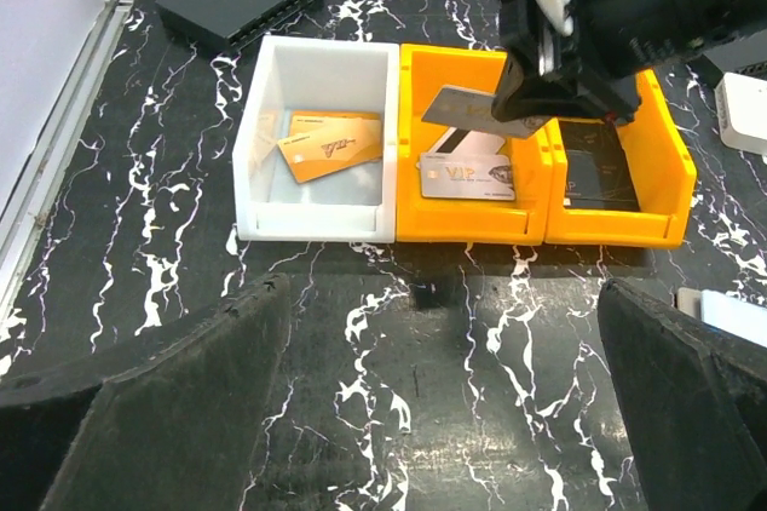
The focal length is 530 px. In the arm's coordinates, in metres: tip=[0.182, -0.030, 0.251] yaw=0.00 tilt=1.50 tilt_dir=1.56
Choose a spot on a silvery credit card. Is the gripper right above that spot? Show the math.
Silvery credit card: at (472, 177)
Spot straight below the gripper: (403, 463)
Error right in the picture: about 0.051 m
Error up in the picture: about 0.248 m
Picture right, in the arm's axes = (cos(yaw), sin(yaw)) = (cos(0.00), sin(0.00)) = (1.000, 0.000)
Picture up, in the arm's axes = (-sin(yaw), cos(yaw)) = (0.000, 1.000)
Move = error right * picture right + error up * picture up = 0.051 * (1.000, 0.000) + 0.248 * (0.000, 1.000) = (0.051, 0.248) m
Goal = tip + move = (0.182, -0.030) + (0.051, 0.248) = (0.233, 0.218) m
Length of the move = sqrt(0.051^2 + 0.248^2) = 0.253 m
Lined up (within 0.02 m)? 0.253 >= 0.02, so no
